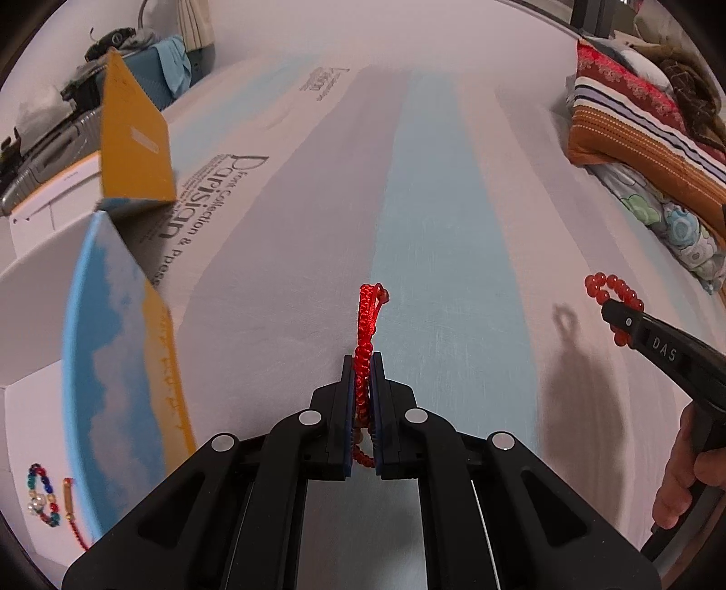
**580 mm: is the spot at pixel <214, 257> farther than that from the camera? Return a boolean.**
false

**How distant is the spot at pixel <567, 253> from the spot at pixel <355, 76> (mm)? No need to be exact. Leave out the unit.**
737

**need distance the spot at pixel <243, 357> to the spot at pixel <214, 257>
(Unit: mm) No need to be exact. Leave out the unit.**
113

